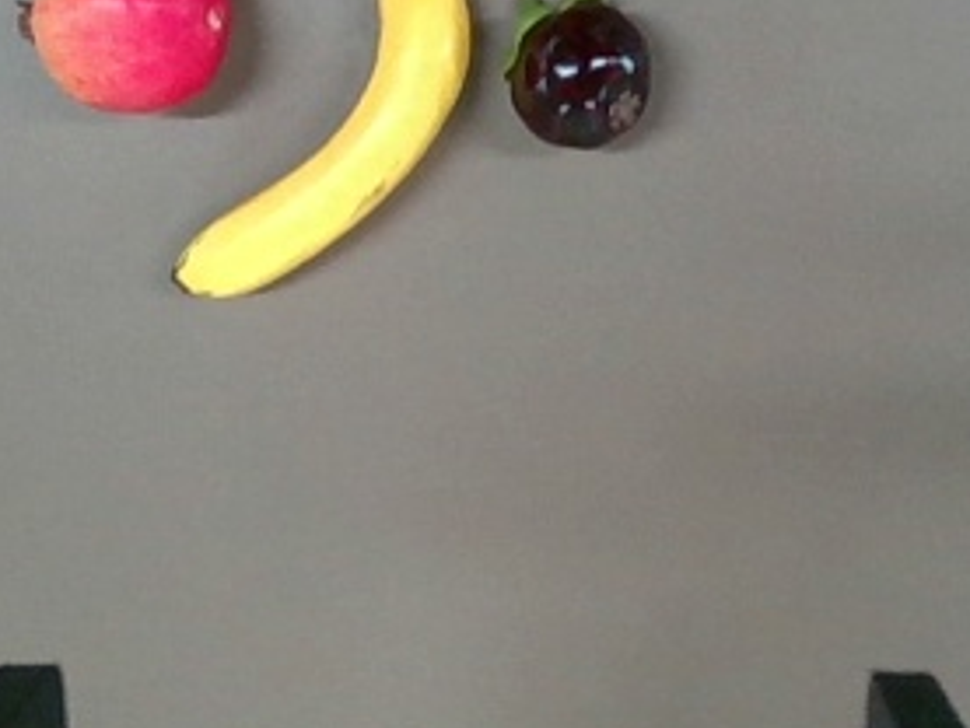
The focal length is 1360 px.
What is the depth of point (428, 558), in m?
0.634
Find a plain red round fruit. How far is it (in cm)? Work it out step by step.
Location: (131, 15)
Endpoints: (22, 21), (229, 21)
Span in pixels = 229 - 22 = 207 px
Physical span ≈ 8.1 cm
Depth = focal length · physical span / span in pixels = 1360 · 8.1 / 207 = 53.2 cm
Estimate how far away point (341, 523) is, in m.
0.633
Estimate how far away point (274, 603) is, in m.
0.641
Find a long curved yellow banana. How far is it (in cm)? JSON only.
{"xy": [295, 218], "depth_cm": 57.7}
